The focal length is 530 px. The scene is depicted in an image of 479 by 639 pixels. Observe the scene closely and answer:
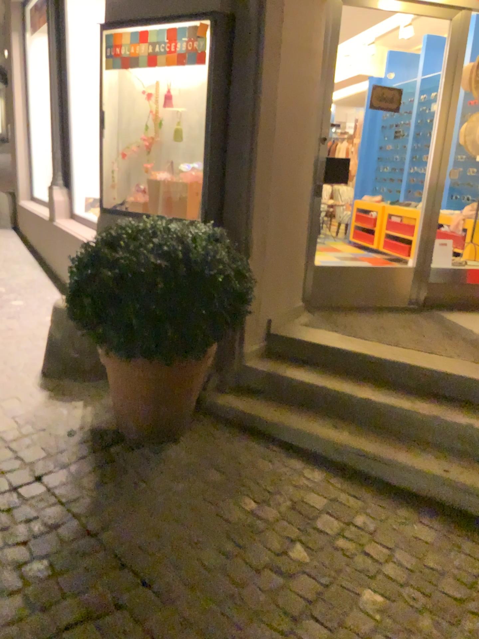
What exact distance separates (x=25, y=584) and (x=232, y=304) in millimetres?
1257

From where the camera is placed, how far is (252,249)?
2.83 m

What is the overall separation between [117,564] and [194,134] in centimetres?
203

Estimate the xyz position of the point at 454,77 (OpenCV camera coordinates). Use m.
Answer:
(1.50, -1.63, 3.71)

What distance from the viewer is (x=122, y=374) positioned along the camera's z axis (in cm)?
237

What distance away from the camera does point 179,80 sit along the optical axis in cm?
275

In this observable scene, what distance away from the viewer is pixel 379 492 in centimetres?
233

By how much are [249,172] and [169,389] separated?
3.76 ft

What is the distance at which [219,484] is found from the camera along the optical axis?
7.36ft

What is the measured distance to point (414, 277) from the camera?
158 inches

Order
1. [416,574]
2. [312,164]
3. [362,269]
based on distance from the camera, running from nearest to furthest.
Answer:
[416,574] < [312,164] < [362,269]

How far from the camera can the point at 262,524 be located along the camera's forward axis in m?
2.02

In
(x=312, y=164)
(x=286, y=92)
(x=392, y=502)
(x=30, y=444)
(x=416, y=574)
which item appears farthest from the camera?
(x=312, y=164)

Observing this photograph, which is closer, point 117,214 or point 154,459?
point 154,459

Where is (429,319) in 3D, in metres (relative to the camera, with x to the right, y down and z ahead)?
(1.33, 0.05, 3.73)

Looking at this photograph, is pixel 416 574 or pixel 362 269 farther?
pixel 362 269

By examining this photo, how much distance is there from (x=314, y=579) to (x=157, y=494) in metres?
0.70

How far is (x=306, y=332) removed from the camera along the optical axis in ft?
10.5

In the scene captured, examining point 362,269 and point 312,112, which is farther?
point 362,269

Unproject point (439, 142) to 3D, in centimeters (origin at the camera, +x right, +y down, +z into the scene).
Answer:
(143, -122, 382)

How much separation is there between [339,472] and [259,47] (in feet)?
6.63

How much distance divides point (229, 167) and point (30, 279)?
2.74 meters

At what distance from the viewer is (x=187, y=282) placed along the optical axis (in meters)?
2.11
